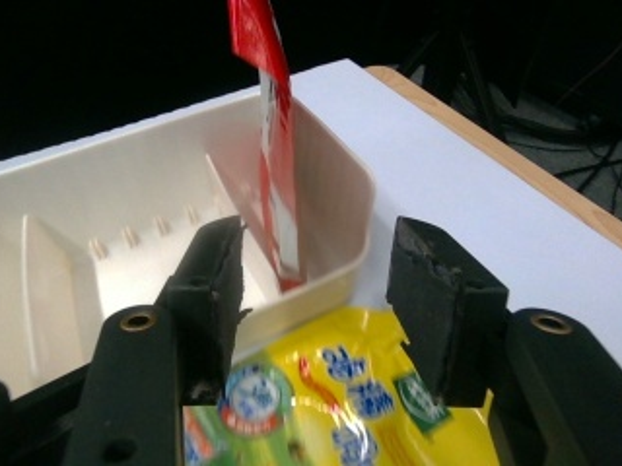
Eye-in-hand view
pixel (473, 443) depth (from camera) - 21.3 centimetres
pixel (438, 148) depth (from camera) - 40.1 centimetres
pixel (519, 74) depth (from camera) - 134.6 centimetres
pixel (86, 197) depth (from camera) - 28.0 centimetres
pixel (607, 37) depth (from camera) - 115.8 centimetres
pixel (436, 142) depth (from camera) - 40.7 centimetres
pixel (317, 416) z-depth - 21.6 centimetres
